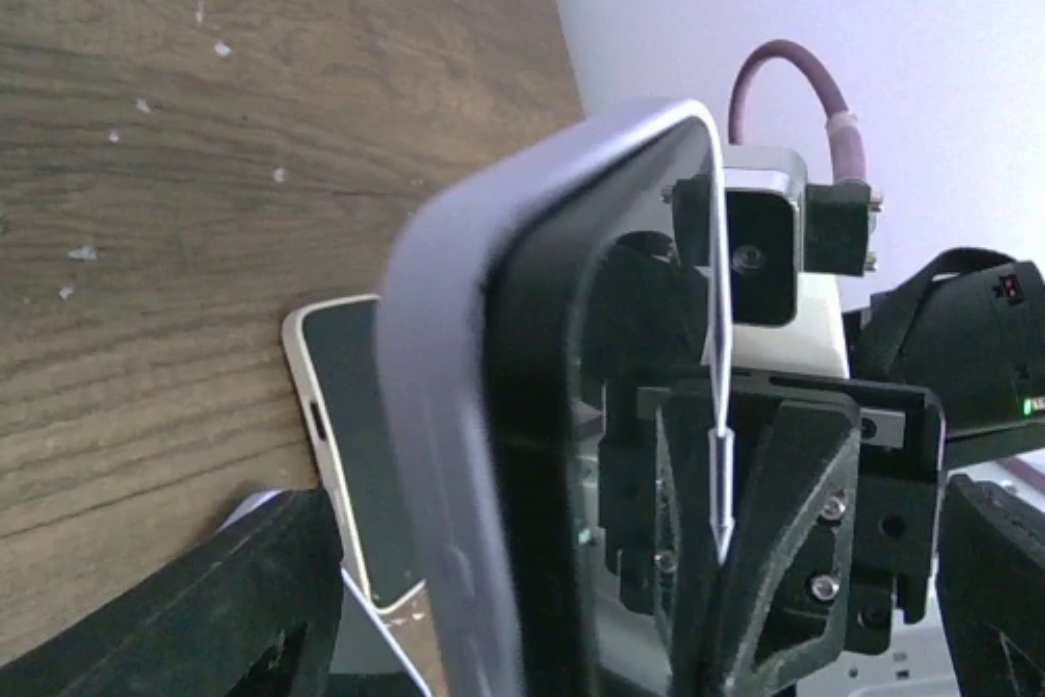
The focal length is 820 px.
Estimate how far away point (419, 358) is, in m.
0.068
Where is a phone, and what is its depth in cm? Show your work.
Location: (325, 333)
Opposite edges: (327, 302), (375, 608)
Size in pixels = √((375 - 327)² + (608 - 302)²) = 310 px
Physical size ≈ 14.7 cm
Distance from the camera = focal length × physical size / size in pixels = 820 × 14.7 / 310 = 38.9 cm
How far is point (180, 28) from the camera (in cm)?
37.9
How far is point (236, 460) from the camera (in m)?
0.343
